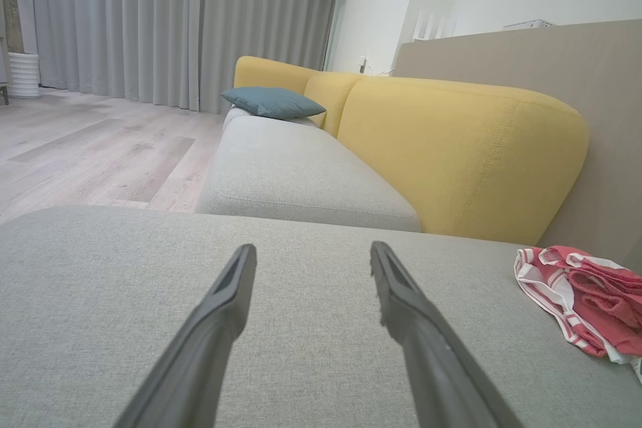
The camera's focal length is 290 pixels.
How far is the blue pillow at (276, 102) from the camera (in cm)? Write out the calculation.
Physical size ≈ 65.4 cm
Edges: (221, 95), (325, 110)
Size in the image = √((325 - 221)² + (110 - 95)²) = 105 px
Distance from the camera = focal length · physical size / size in the image = 290 · 65.4 / 105 = 180.6 cm
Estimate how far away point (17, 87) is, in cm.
229.2
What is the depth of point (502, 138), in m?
0.63
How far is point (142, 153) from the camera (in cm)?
172.5
